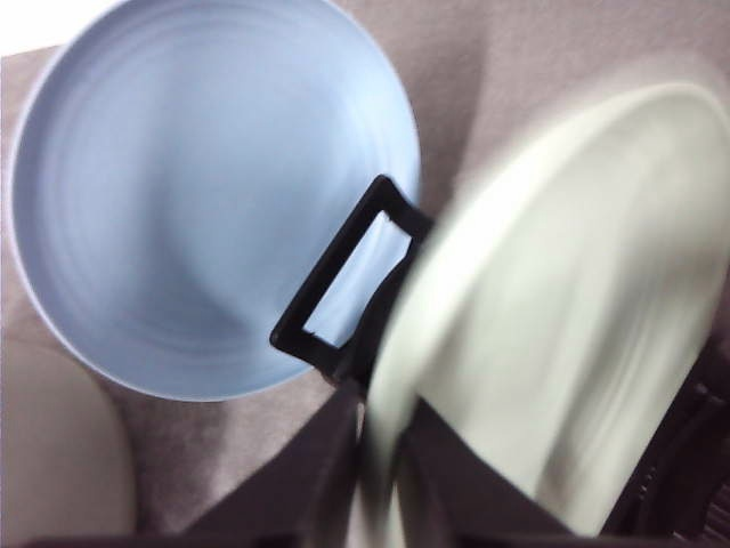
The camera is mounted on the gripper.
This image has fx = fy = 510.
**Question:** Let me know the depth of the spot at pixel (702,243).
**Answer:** 0.180 m.

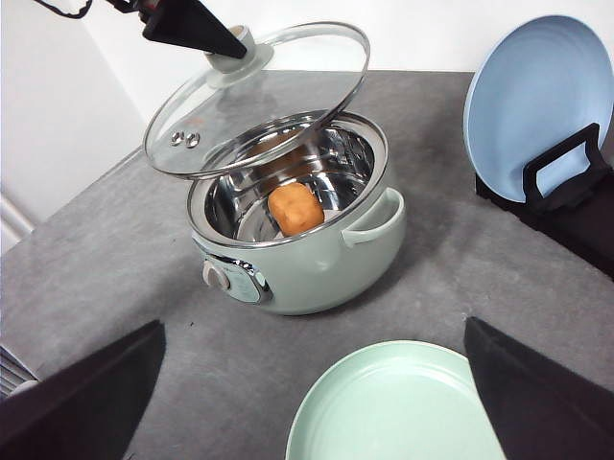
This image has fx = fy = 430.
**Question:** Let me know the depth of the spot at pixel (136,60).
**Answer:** 1.340 m.

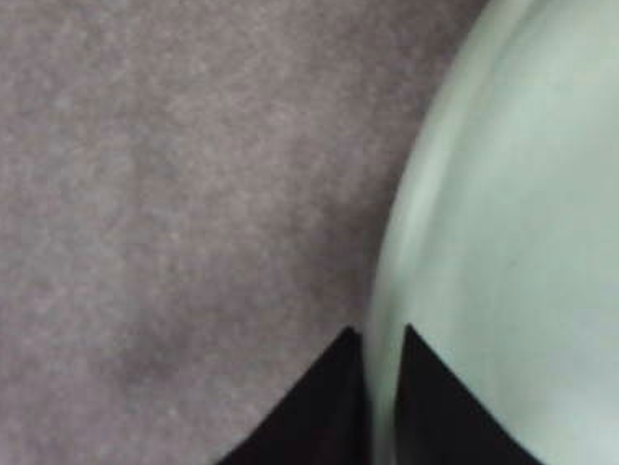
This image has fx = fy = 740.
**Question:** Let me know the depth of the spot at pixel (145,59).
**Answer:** 0.159 m.

